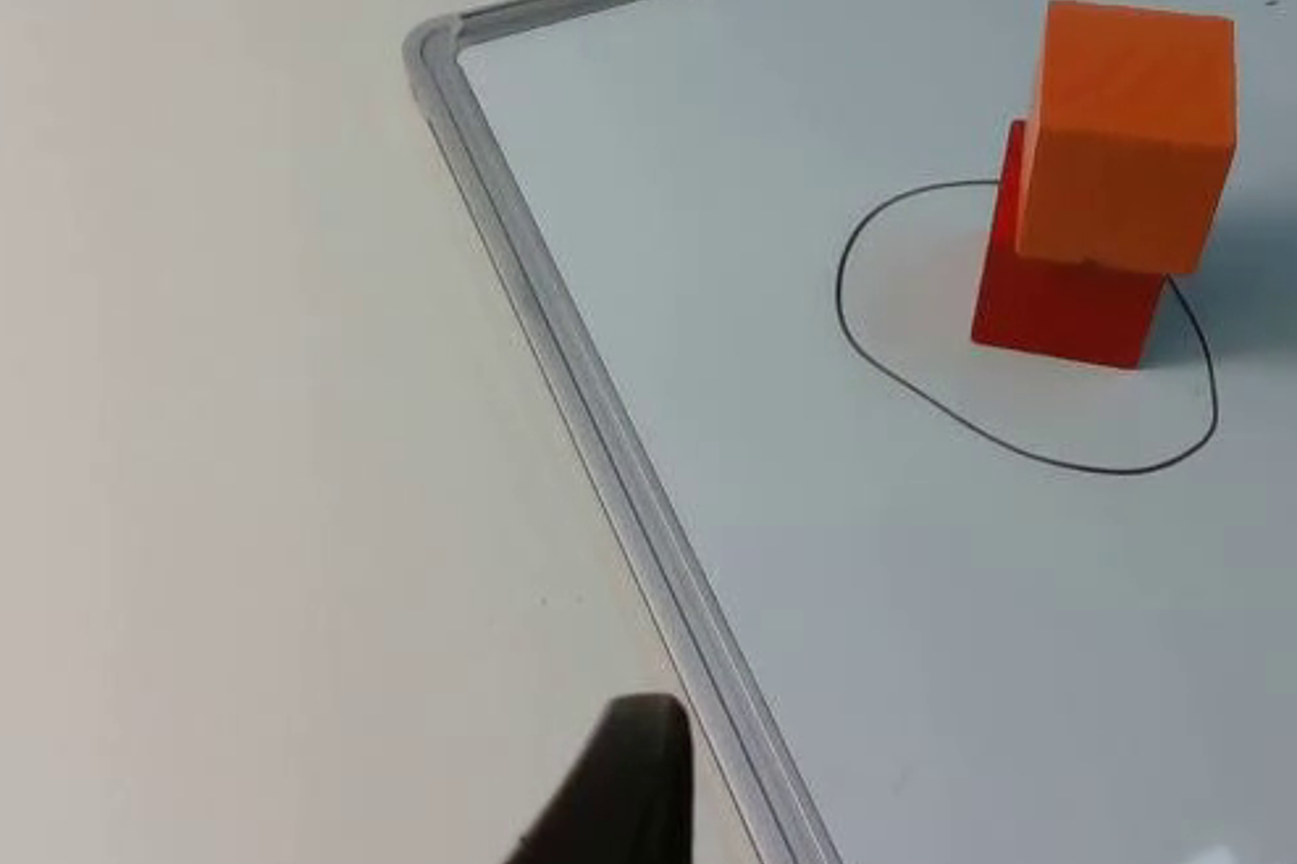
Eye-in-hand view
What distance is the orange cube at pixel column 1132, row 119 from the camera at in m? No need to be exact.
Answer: About 0.41 meters from the camera.
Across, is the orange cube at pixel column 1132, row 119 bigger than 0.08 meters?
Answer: No
